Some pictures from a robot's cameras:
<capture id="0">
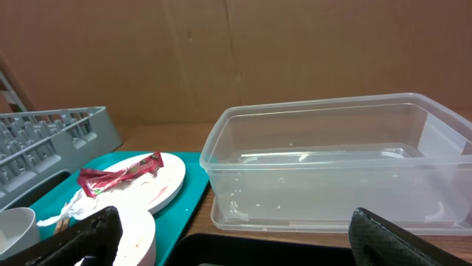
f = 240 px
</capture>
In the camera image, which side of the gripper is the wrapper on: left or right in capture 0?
Left
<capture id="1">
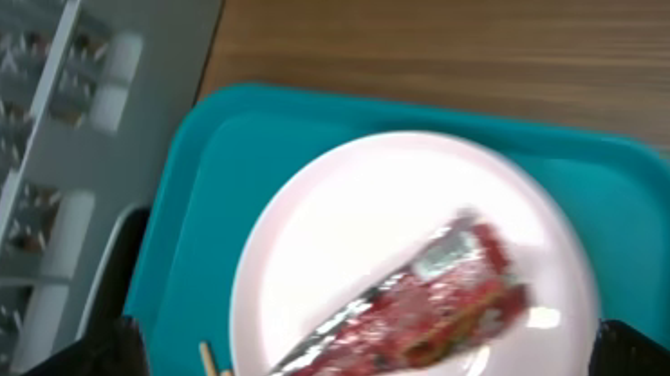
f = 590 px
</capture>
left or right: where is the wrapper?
Right
